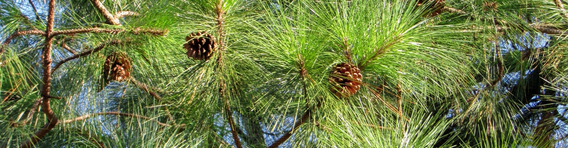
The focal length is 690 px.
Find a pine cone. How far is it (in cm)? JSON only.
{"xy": [116, 68], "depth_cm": 179.5}
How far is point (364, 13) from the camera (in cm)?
151.2
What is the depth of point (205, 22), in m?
1.587
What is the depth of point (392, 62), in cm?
152.9
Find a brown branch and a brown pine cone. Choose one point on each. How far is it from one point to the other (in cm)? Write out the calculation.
Brown branch: at (113, 30), depth ≈ 161.0 cm
Brown pine cone: at (345, 80), depth ≈ 154.5 cm
Offset in the image plane ≈ 54.5 cm
Depth offset = 161.0 - 154.5 = 6.5 cm
Straight-line distance = sqrt(offset in the image plane^2 + depth offset^2) = sqrt(54.5^2 + 6.5^2) = 54.9 cm
